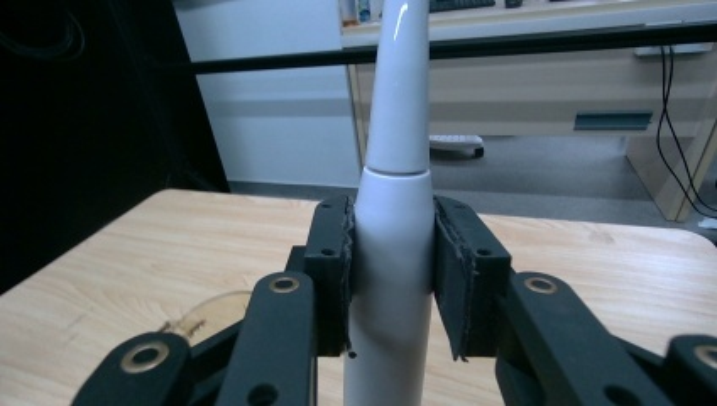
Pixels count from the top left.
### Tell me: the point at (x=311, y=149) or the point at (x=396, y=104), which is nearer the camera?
The point at (x=396, y=104).

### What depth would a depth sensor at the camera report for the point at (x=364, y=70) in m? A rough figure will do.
1.4 metres.

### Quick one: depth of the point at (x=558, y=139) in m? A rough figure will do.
1.9 metres.

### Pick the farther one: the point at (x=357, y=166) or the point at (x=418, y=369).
The point at (x=357, y=166).

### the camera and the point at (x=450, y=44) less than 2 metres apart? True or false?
True.

